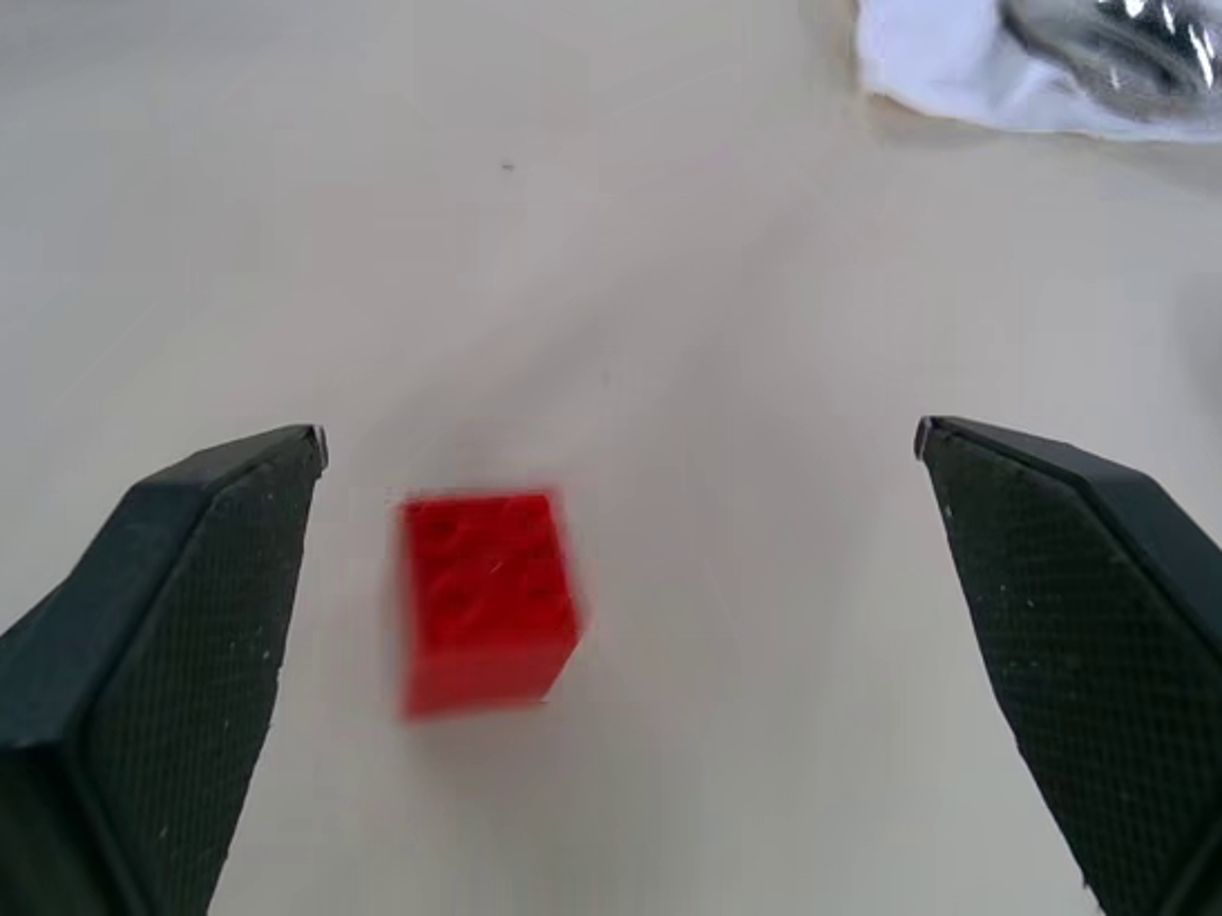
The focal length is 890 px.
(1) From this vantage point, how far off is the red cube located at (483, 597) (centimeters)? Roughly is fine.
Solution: about 16 cm
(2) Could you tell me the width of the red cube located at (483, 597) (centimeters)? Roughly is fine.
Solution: about 3 cm
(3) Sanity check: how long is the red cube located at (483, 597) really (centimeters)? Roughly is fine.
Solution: about 4 cm
